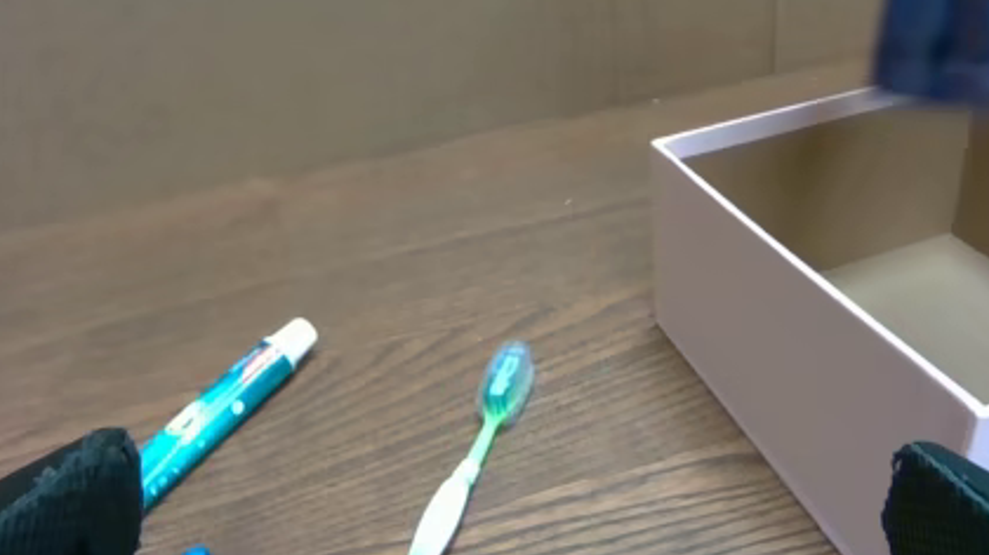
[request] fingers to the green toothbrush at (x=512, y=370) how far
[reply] The fingertips are 25.4 cm from the green toothbrush at (x=512, y=370).
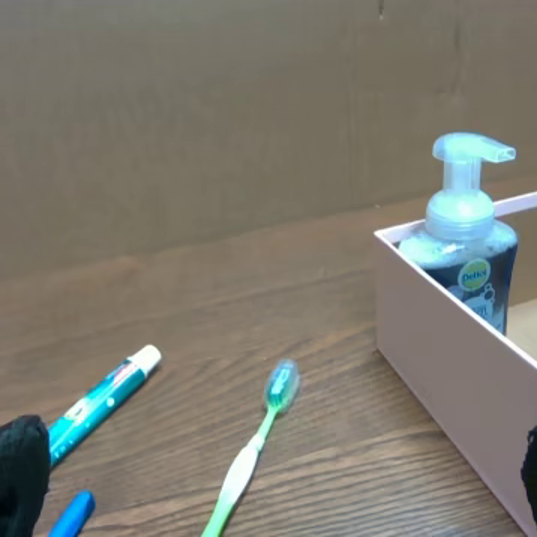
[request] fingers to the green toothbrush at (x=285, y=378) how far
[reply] The fingertips are 25.4 cm from the green toothbrush at (x=285, y=378).
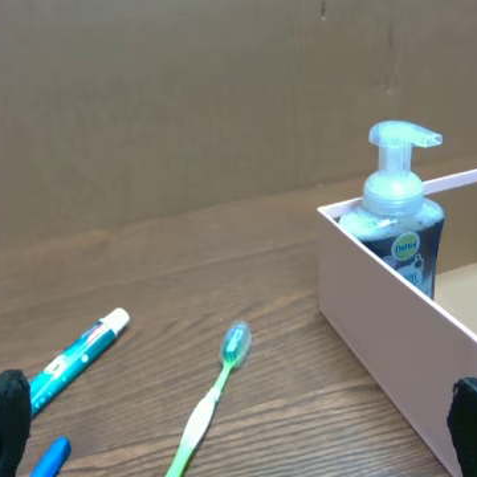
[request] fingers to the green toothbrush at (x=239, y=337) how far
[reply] The fingertips are 25.4 cm from the green toothbrush at (x=239, y=337).
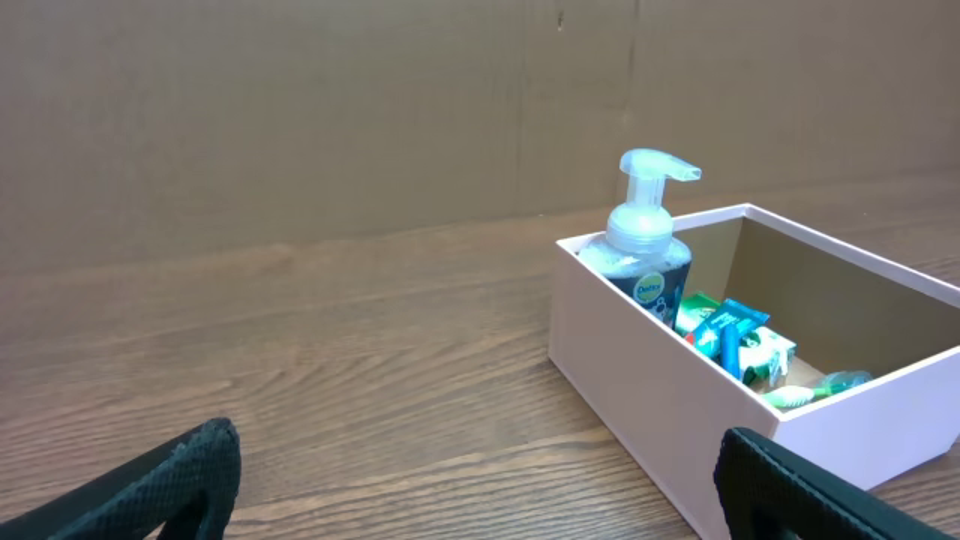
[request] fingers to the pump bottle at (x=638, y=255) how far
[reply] The fingertips are 24.7 cm from the pump bottle at (x=638, y=255).
